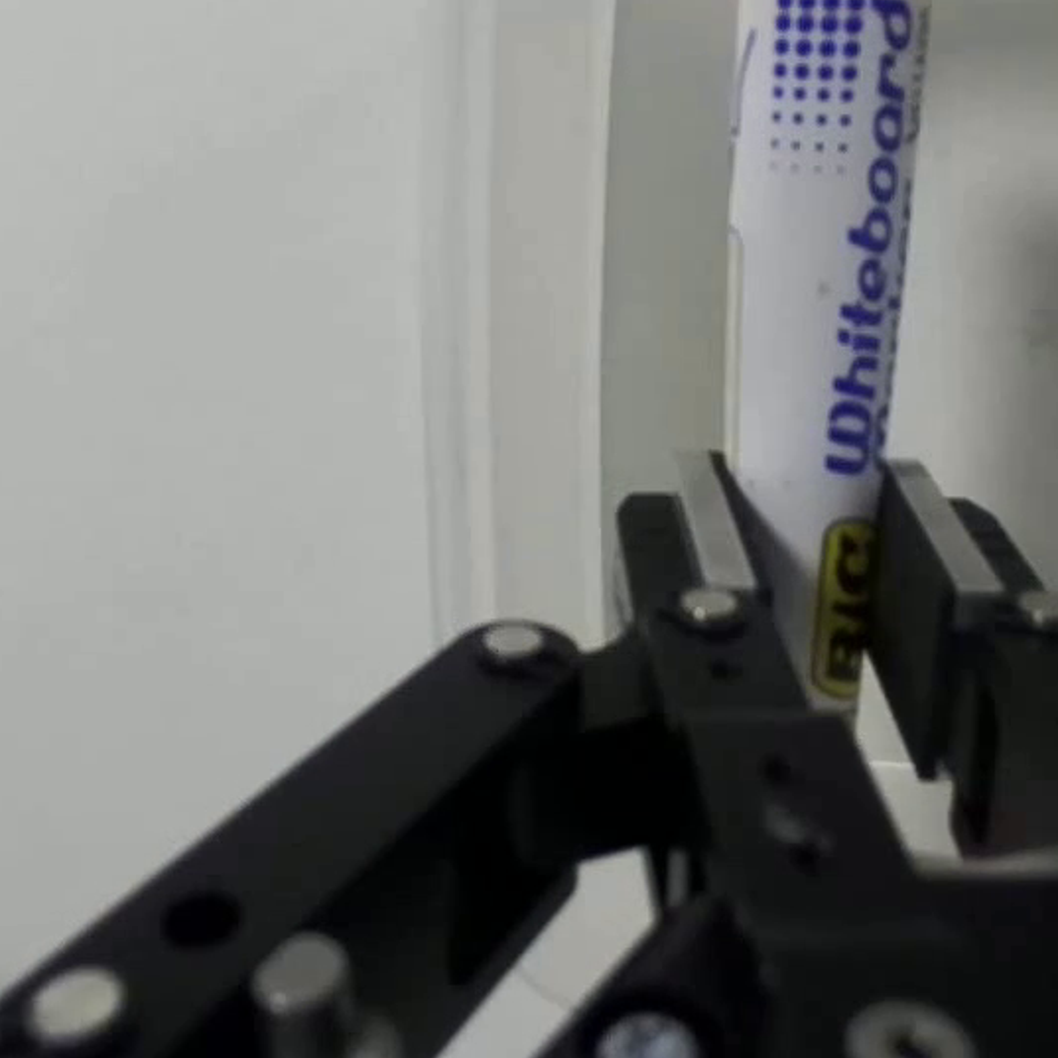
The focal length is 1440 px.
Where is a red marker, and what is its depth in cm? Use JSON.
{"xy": [840, 188], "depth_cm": 14.8}
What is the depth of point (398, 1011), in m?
0.10
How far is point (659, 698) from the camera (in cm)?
12.0
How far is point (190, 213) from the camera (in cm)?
23.3
